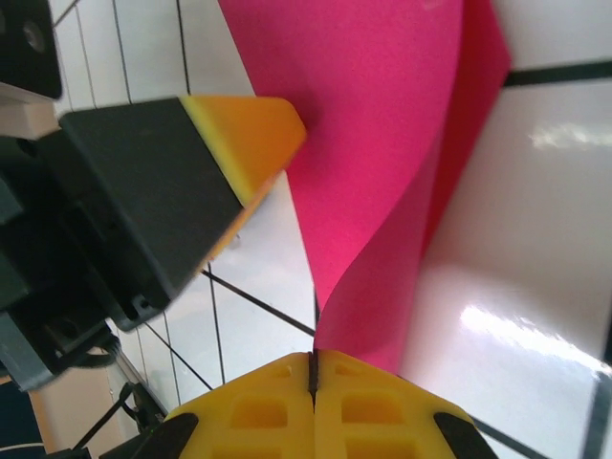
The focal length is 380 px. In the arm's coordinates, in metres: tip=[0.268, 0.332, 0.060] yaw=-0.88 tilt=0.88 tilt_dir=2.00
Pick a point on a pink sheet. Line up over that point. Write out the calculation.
Pink sheet: pixel (373, 74)
Going straight down, the gripper lands at: (414, 317)
Gap right in the image: about -0.017 m
Gap up in the image: about 0.074 m
Image right, in the arm's axes = (cos(yaw), sin(yaw)) = (cos(-0.88), sin(-0.88)) = (0.637, -0.771)
Image up, in the arm's axes = (-sin(yaw), cos(yaw)) = (0.771, 0.637)
Move = gap right * image right + gap up * image up = -0.017 * (0.637, -0.771) + 0.074 * (0.771, 0.637) = (0.046, 0.060) m
Goal = tip + move = (0.268, 0.332) + (0.046, 0.060) = (0.314, 0.392) m
Distance to move = sqrt(0.046^2 + 0.060^2) = 0.076 m
Lined up to begin with (within 0.02 m)? 0.076 >= 0.02, so no
